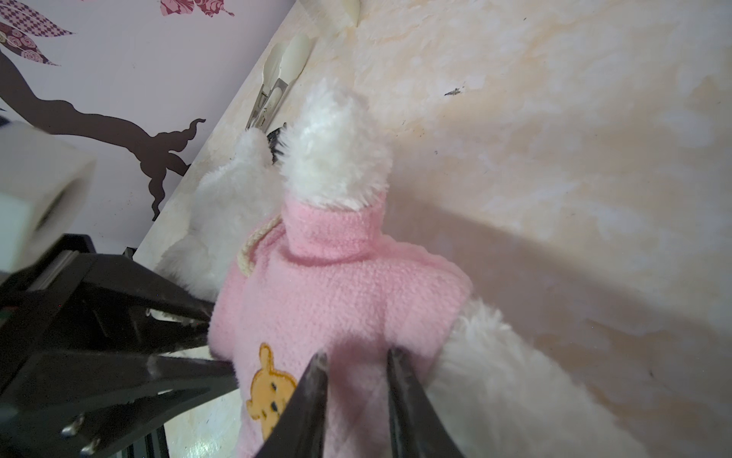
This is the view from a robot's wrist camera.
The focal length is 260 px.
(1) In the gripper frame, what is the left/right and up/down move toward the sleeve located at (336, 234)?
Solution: Left 6 millimeters, then up 36 millimeters
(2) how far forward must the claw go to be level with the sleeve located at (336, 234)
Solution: About 27 millimeters
